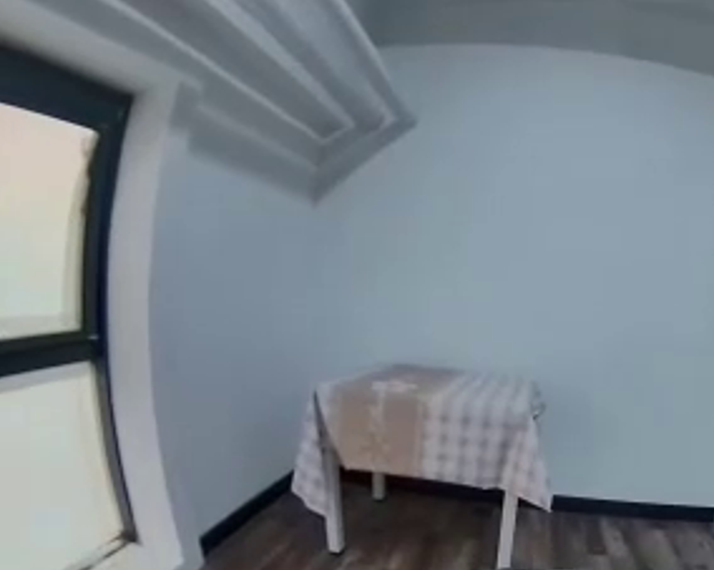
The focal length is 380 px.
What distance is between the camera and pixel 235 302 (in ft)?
5.722

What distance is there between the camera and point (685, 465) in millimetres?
1278

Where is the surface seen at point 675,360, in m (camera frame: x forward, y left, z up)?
(1.378, -1.500, -0.301)

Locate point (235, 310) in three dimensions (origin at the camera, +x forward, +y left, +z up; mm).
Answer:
(1747, 520, -95)

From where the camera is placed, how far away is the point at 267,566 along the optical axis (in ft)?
4.472

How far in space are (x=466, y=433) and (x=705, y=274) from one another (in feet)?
4.766

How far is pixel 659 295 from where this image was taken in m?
1.449

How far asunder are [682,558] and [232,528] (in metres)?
2.111

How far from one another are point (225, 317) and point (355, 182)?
3.207ft

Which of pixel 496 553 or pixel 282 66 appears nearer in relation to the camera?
pixel 496 553

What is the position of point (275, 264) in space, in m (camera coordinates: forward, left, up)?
(1.984, 0.389, 0.099)

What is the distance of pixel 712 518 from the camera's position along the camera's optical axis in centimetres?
114.9

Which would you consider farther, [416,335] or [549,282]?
[416,335]

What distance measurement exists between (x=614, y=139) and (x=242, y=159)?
5.613 feet

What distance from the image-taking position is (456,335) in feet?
6.108

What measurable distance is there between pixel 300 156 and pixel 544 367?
5.430 ft

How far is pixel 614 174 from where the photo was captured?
160.3 centimetres

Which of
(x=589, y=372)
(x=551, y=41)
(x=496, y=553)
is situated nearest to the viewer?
(x=496, y=553)

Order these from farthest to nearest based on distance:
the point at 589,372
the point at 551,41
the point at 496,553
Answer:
1. the point at 551,41
2. the point at 589,372
3. the point at 496,553

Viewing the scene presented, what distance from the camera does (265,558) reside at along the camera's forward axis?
1414 millimetres

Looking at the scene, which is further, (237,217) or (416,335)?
(416,335)

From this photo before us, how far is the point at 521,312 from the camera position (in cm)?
173.4

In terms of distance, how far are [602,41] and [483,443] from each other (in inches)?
84.00
